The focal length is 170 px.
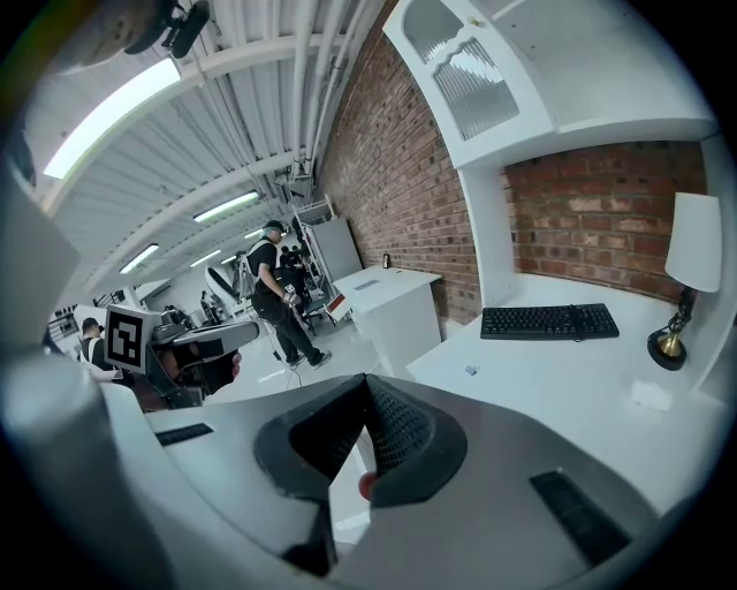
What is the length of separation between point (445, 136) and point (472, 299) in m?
0.879

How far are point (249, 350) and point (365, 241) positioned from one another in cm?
278.5

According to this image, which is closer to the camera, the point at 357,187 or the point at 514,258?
the point at 514,258

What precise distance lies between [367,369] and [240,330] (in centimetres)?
156.5

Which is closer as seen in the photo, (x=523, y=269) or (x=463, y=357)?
(x=463, y=357)

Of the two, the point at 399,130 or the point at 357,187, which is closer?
the point at 399,130

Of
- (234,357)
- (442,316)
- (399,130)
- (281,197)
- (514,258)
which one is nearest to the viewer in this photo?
(234,357)

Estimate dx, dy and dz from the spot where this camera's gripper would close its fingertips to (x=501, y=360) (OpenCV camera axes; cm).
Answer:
(35.7, 13.4, 26.7)

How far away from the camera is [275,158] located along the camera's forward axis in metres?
2.117

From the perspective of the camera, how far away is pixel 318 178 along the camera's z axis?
2882mm

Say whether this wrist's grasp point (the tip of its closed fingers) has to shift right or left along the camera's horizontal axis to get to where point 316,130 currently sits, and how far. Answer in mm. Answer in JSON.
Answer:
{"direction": "left", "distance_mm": 592}

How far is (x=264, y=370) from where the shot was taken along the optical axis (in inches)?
79.58

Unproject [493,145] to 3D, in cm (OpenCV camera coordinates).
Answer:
(30.0, -34.5, 29.1)

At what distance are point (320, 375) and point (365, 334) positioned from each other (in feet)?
2.179

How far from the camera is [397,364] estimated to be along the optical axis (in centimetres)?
116.4

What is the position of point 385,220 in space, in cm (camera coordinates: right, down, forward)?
(15.1, -62.9, 153.1)

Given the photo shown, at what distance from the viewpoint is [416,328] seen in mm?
1160

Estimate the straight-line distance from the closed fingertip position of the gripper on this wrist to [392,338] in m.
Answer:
1.046

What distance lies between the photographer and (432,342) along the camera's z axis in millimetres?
1240

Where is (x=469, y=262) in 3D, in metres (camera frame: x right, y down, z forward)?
(0.570, -0.152, 0.899)

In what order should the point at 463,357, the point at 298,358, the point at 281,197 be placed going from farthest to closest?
the point at 281,197
the point at 298,358
the point at 463,357

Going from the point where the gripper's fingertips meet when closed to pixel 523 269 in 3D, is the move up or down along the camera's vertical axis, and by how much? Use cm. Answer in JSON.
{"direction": "up", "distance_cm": 14.1}

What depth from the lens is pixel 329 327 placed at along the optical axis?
261.4 centimetres

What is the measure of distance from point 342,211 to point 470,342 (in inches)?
99.04

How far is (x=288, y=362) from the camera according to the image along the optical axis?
6.554 feet

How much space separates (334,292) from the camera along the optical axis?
244.7 cm

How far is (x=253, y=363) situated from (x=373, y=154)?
3.054 meters
